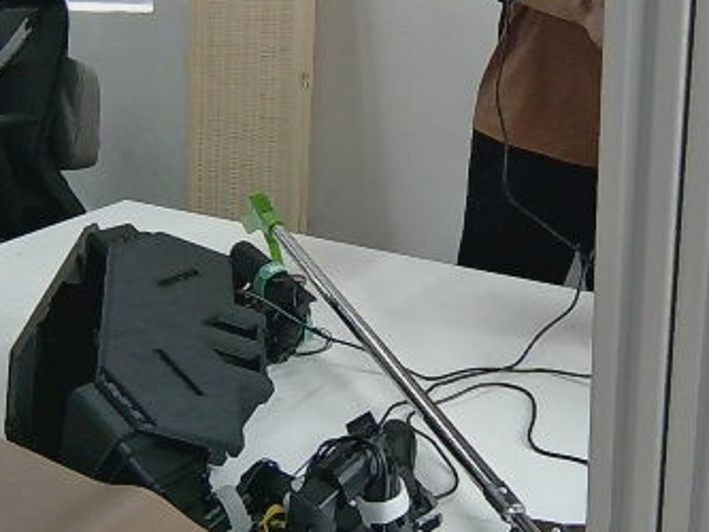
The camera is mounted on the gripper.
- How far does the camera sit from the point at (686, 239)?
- approximately 34.7 centimetres
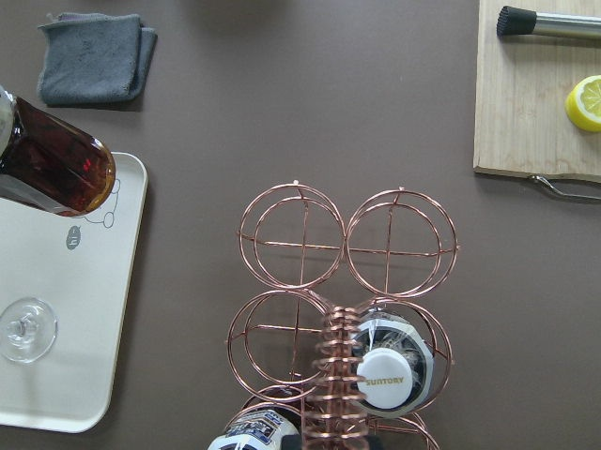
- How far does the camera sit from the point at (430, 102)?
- approximately 51.6 centimetres
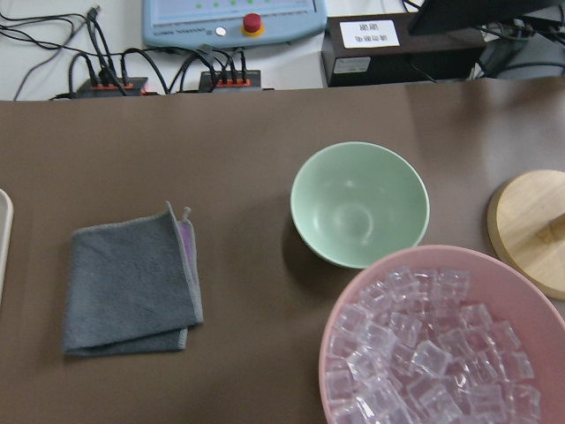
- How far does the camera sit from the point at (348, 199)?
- approximately 44.1 centimetres
